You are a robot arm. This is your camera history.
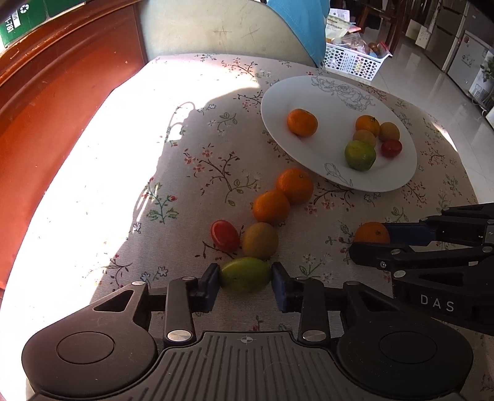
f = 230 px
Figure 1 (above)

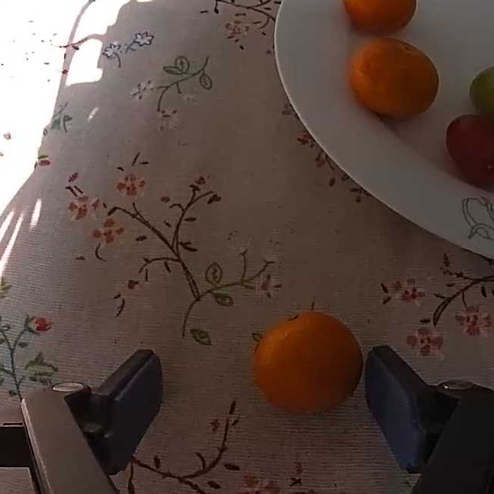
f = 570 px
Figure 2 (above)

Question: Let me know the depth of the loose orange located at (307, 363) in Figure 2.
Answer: 146 mm

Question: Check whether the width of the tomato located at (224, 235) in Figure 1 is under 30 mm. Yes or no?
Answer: Yes

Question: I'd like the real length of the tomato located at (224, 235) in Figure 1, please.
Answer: 27 mm

